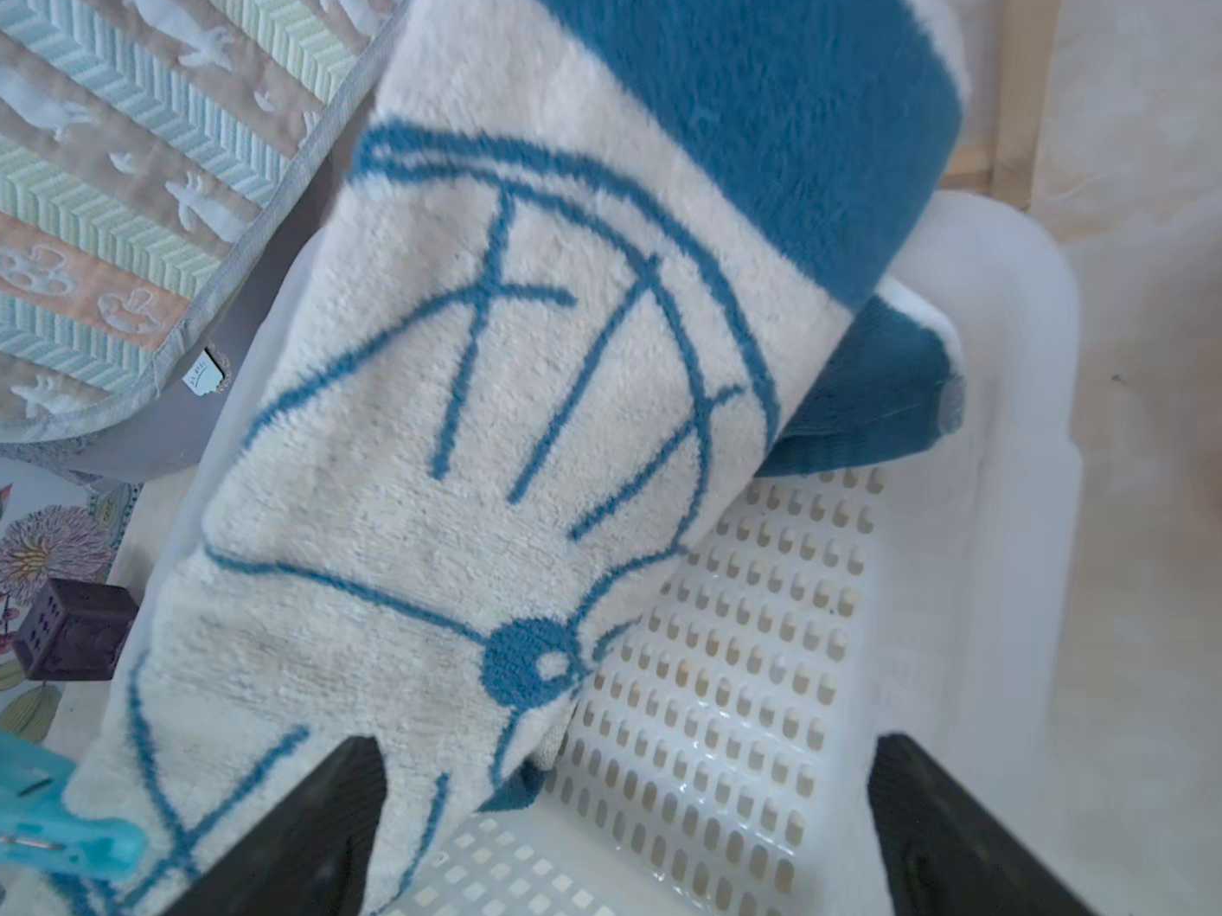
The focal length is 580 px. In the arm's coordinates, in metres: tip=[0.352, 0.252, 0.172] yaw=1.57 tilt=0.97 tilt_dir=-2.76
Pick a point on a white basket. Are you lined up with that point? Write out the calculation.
White basket: at (865, 605)
Going straight down, the gripper lands at: (823, 744)
Error right in the picture ≈ 0.022 m
Error up in the picture ≈ 0.047 m
Picture right, in the arm's axes = (cos(yaw), sin(yaw)) = (cos(1.57), sin(1.57)) = (0.001, 1.000)
Picture up, in the arm's axes = (-sin(yaw), cos(yaw)) = (-1.000, 0.001)
Move = error right · picture right + error up · picture up = 0.022 · (0.001, 1.000) + 0.047 · (-1.000, 0.001) = (-0.047, 0.022) m
Goal = tip + move = (0.352, 0.252) + (-0.047, 0.022) = (0.305, 0.274) m
Distance to move = √((-0.047)² + 0.022²) = 0.052 m
Lined up (within 0.02 m)? 0.052 ≥ 0.02, so no
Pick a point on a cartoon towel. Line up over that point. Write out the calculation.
Cartoon towel: at (652, 154)
Going straight down, the gripper lands at: (823, 744)
Error right in the picture ≈ 0.011 m, ignoring height (the point only appears left of the landing spot because of the viewpoint)
Error up in the picture ≈ 0.113 m
Picture right, in the arm's axes = (cos(yaw), sin(yaw)) = (cos(1.57), sin(1.57)) = (0.001, 1.000)
Picture up, in the arm's axes = (-sin(yaw), cos(yaw)) = (-1.000, 0.001)
Move = error right · picture right + error up · picture up = 0.011 · (0.001, 1.000) + 0.113 · (-1.000, 0.001) = (-0.113, 0.011) m
Goal = tip + move = (0.352, 0.252) + (-0.113, 0.011) = (0.239, 0.263) m
Distance to move = √((-0.113)² + 0.011²) = 0.114 m
Lined up already (within 0.02 m)? 0.114 ≥ 0.02, so no
